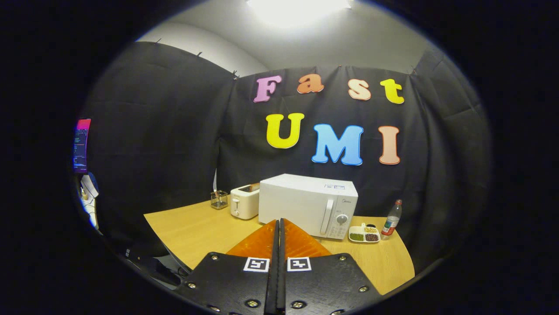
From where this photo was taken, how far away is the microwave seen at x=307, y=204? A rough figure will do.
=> 20 inches
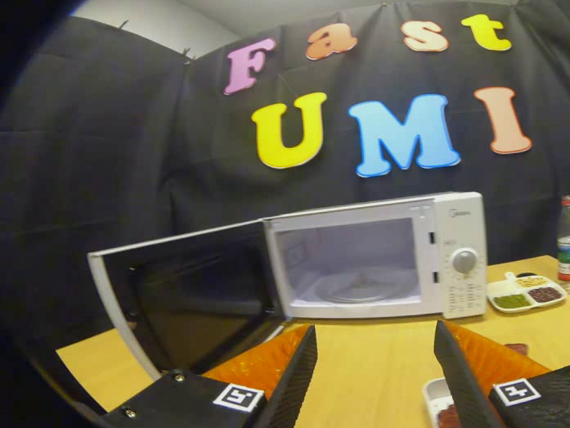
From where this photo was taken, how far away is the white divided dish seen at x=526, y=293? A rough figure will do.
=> 12 inches
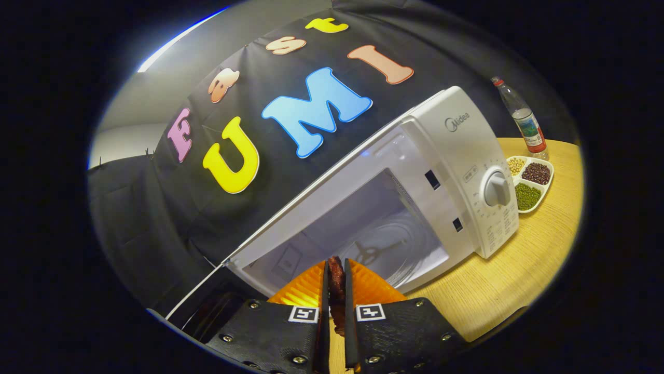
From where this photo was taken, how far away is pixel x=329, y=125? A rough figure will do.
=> 21 inches
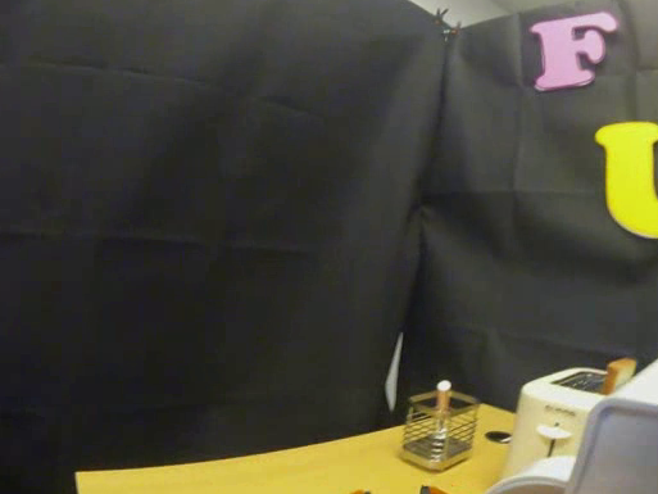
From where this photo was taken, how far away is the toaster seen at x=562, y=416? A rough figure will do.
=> 12 inches
